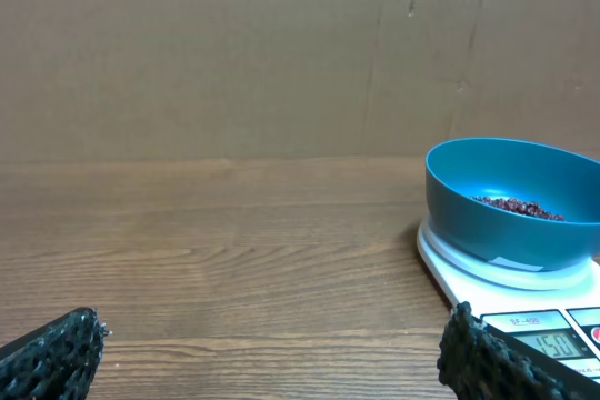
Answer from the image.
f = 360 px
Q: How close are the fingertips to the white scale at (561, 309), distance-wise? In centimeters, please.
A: 30.8
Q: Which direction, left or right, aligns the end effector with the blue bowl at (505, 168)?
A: right
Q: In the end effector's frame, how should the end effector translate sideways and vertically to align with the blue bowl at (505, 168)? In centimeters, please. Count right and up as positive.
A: (25.1, -7.0)
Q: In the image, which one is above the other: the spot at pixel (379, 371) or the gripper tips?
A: the gripper tips
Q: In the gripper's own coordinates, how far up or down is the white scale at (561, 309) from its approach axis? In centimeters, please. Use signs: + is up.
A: -13.5
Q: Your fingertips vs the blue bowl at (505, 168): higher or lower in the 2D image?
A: lower
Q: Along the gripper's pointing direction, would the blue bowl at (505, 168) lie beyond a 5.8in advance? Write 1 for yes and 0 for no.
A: 1
